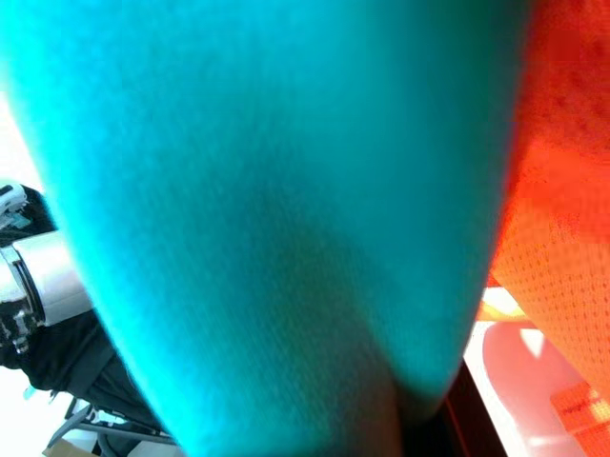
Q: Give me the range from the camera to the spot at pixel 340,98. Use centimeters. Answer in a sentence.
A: From the viewpoint of this photo, the spot at pixel 340,98 is 4.9 centimeters away.
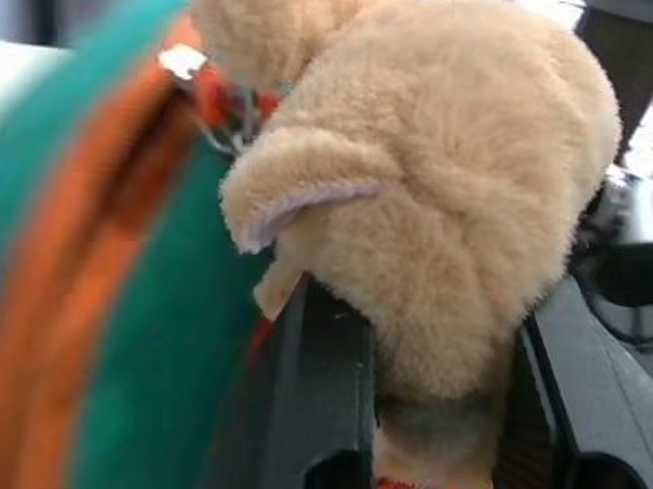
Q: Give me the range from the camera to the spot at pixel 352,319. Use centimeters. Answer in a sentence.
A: From the viewpoint of this photo, the spot at pixel 352,319 is 7.3 centimeters away.
